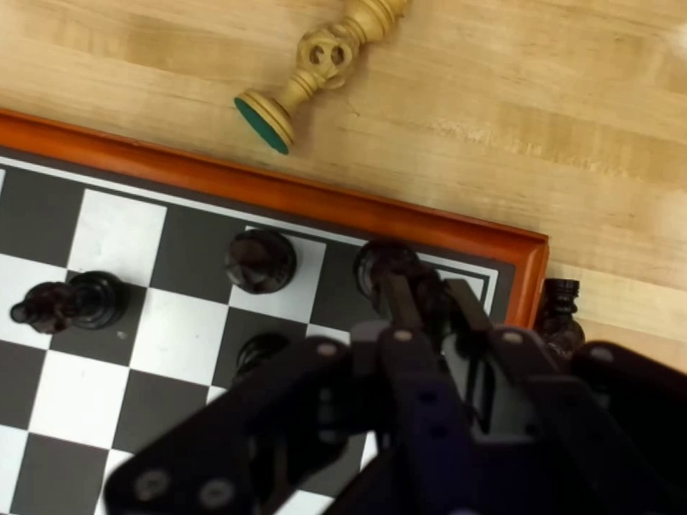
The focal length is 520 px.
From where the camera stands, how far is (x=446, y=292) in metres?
0.163

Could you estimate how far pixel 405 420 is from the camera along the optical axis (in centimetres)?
9.0

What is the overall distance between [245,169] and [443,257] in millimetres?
106

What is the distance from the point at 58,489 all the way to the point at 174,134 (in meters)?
0.182

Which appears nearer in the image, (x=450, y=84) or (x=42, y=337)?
(x=42, y=337)

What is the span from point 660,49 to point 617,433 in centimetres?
27.2

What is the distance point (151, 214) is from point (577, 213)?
8.60 inches

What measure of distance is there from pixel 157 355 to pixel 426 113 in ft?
0.601

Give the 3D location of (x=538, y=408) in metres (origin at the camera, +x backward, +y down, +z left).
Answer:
(-0.095, 0.027, -0.035)

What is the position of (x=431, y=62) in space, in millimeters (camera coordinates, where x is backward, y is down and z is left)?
(-278, -103, -46)

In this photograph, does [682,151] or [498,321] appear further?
[682,151]

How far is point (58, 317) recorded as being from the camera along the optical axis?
19.9 cm

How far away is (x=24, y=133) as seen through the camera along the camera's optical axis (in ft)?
0.825

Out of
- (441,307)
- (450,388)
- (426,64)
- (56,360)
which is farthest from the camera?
(426,64)

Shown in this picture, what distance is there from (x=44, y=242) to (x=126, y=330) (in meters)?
0.058

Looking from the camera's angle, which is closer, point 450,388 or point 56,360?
point 450,388

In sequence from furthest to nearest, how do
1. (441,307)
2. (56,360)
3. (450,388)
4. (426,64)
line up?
(426,64) → (56,360) → (441,307) → (450,388)

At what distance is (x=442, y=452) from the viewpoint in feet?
0.267

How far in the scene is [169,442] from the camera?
0.292 ft

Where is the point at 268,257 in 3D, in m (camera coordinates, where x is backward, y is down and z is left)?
(-0.185, 0.000, 0.027)

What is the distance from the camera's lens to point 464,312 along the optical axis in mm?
144

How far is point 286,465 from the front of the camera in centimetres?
10.4

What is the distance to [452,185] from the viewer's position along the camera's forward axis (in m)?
0.277
